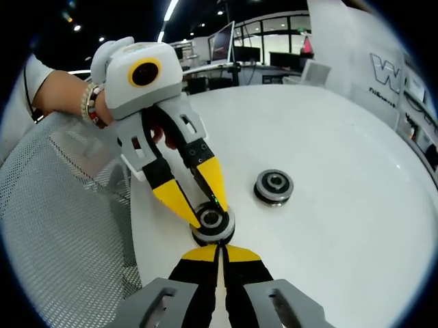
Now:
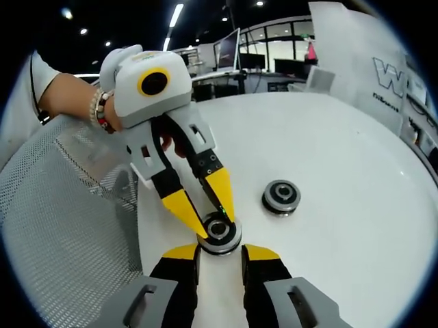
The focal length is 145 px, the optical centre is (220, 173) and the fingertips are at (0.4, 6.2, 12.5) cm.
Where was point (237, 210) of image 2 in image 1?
[230, 200]
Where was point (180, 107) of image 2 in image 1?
[171, 98]
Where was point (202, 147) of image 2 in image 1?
[192, 136]
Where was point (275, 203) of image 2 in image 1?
[267, 193]
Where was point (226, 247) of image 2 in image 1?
[219, 237]
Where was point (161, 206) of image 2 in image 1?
[152, 197]
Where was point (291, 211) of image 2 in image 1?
[284, 201]
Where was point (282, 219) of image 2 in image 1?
[274, 209]
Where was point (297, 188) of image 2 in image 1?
[289, 178]
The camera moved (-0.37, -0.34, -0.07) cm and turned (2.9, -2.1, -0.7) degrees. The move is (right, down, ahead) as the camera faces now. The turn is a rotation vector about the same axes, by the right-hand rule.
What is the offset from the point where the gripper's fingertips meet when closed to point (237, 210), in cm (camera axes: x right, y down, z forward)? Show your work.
In image 1: (230, 200)
Lens distortion: small
Corrected for the turn = (230, 200) rotated by (-2.9, 2.1, 0.7) degrees = (235, 208)
Disparity in x = 235 - 237 = -2 px, too small to triangulate
Estimated depth ≈ 15.7 cm
Right of the camera = (x - centre x) × depth / focal length = (237 - 220) × 15.7 / 145 = 1.8 cm
Down from the camera = (y - centre y) × depth / focal length = (210 - 173) × 15.7 / 145 = 4.0 cm
Offset = (right, down, depth) - fingertips = (1.8, 4.0, 15.7) - (0.4, 6.2, 12.5) = (1.4, -2.2, 3.2) cm
Between the fingers? no
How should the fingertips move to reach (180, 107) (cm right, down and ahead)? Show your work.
In image 1: (171, 98)
Lens distortion: too large to triangulate
Estimated depth ≈ 13.1 cm
Right of the camera ≈ -4.1 cm
Down from the camera ≈ -6.7 cm
Offset = (right, down, depth) - fingertips = (-4.1, -6.7, 13.1) - (0.4, 6.2, 12.5) = (-4.5, -12.9, 0.6) cm
Between the fingers? no
